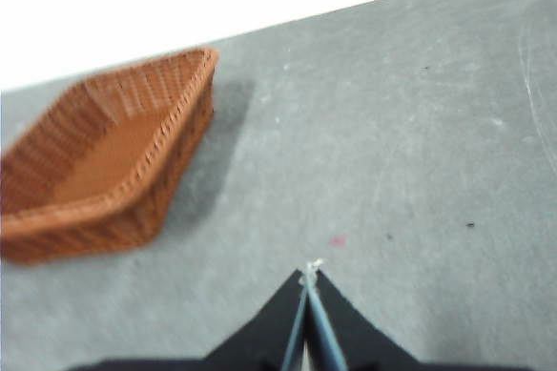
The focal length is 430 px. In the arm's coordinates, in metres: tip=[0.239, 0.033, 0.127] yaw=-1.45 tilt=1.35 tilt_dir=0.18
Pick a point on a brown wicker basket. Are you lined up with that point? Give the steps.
Brown wicker basket: at (57, 230)
Spot straight below the gripper: below the image
Offset right in the image ≈ -0.197 m
Offset up in the image ≈ 0.142 m
Image right, in the arm's axes = (cos(yaw), sin(yaw)) = (cos(-1.45), sin(-1.45)) = (0.121, -0.993)
Image up, in the arm's axes = (-sin(yaw), cos(yaw)) = (0.993, 0.121)
Move = offset right × image right + offset up × image up = -0.197 × (0.121, -0.993) + 0.142 × (0.993, 0.121) = (0.117, 0.213) m
Goal = tip + move = (0.239, 0.033) + (0.117, 0.213) = (0.356, 0.246) m
Length of the move = √(0.117² + 0.213²) = 0.243 m
Lined up (within 0.02 m)? 0.243 ≥ 0.02, so no
